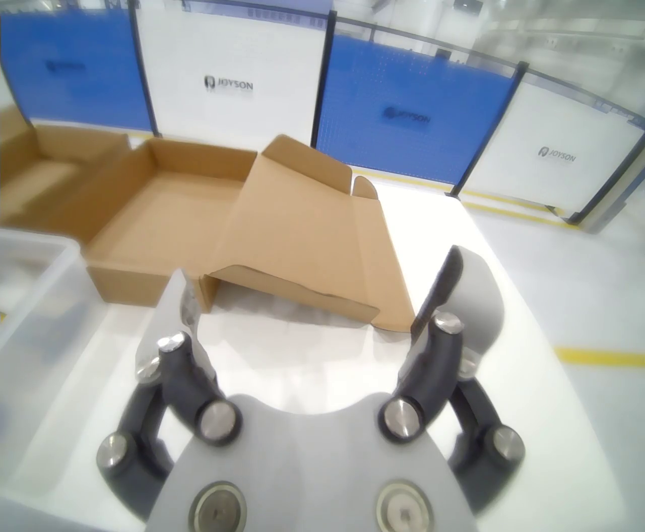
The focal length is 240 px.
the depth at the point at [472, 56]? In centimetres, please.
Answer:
I'd estimate 173.9 centimetres.
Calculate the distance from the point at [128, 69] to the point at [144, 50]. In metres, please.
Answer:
The distance is about 0.243 metres.
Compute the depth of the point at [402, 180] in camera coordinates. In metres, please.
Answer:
About 2.453 metres from the camera.
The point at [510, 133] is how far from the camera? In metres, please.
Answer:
That's 2.106 metres.
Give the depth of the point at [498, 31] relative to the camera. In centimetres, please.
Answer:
163.4 centimetres or so.
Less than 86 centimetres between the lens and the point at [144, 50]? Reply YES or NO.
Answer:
NO.
